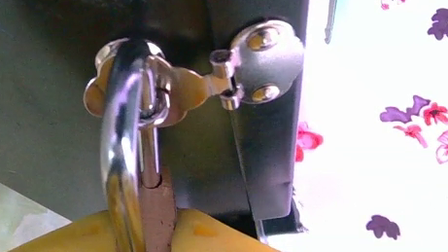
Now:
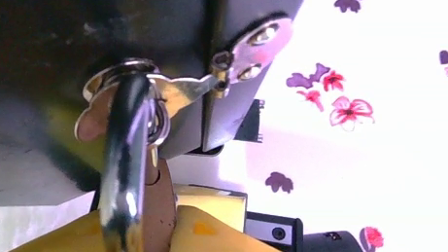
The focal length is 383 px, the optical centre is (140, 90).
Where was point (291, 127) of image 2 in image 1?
[390, 166]
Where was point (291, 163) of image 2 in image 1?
[394, 206]
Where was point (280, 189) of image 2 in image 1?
[384, 234]
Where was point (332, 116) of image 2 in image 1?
[439, 152]
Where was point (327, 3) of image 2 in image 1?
[419, 32]
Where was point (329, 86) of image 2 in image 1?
[432, 119]
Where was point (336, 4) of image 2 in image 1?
[430, 32]
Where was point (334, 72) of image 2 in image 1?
[436, 104]
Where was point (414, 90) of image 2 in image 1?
out of view
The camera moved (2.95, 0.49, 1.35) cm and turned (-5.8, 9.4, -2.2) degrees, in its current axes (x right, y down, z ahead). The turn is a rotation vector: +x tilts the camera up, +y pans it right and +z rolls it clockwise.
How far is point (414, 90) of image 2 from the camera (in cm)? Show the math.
Match in image 1: out of view, so can't triangulate
Depth by eye ≈ 60.6 cm
